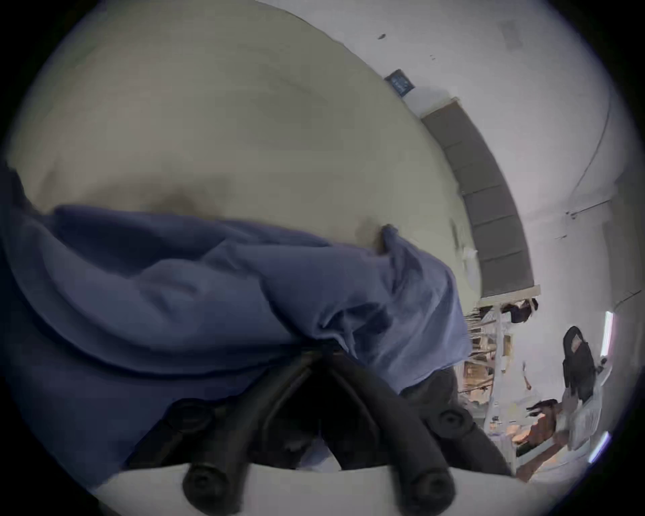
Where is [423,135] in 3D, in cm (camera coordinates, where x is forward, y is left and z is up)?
(62.5, -42.4, 52.4)

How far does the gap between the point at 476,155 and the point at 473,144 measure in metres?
0.08

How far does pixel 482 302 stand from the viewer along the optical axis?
665 millimetres

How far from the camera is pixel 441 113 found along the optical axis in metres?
0.79

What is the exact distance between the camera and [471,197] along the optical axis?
2.283 ft

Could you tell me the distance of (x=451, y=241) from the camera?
43.3 centimetres

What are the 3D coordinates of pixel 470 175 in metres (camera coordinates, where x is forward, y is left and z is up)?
(0.696, -0.723, 0.410)

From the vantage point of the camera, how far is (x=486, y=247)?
2.110ft

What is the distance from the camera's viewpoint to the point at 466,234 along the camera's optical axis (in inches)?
25.17

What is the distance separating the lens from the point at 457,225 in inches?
21.86

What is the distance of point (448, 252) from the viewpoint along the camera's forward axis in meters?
0.39

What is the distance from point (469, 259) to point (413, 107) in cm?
102.2

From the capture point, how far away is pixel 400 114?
467 mm

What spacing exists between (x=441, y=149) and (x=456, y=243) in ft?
2.23

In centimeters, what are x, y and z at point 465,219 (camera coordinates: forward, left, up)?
(67.7, -62.9, 17.3)

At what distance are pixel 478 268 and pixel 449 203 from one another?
0.36m
